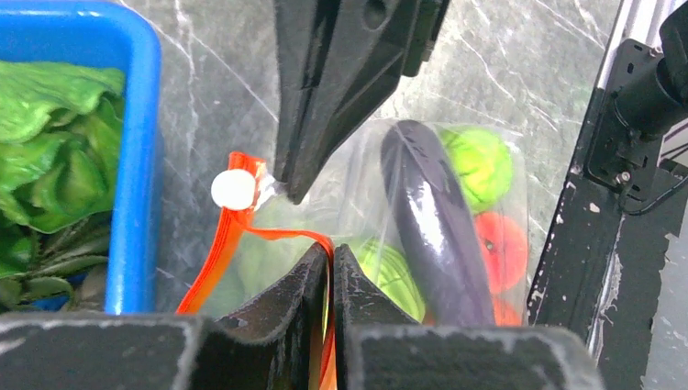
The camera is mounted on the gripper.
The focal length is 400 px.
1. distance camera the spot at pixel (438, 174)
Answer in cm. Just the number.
25.3
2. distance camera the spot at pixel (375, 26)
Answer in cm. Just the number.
13.3
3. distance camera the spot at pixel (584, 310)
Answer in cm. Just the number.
35.6
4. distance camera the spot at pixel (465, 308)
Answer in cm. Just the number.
23.7
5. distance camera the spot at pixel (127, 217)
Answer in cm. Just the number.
22.0
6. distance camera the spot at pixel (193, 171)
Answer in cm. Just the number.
36.6
